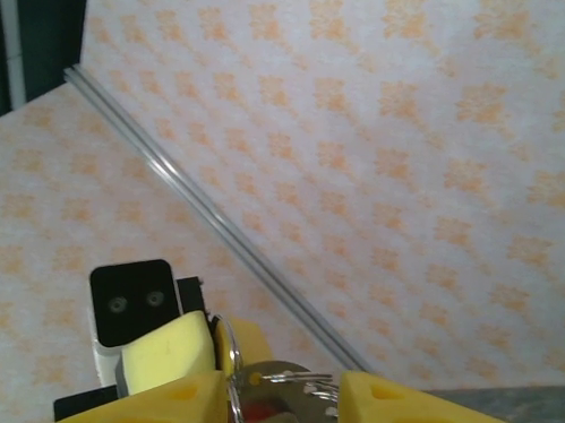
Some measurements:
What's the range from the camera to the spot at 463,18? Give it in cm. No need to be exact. ~43 centimeters
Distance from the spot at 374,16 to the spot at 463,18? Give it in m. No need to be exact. ~0.09 meters
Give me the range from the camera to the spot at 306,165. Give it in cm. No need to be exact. ~69 centimeters
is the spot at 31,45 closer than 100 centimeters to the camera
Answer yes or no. No
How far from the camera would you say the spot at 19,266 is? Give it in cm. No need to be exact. ~74 centimeters
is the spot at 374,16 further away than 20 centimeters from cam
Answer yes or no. Yes
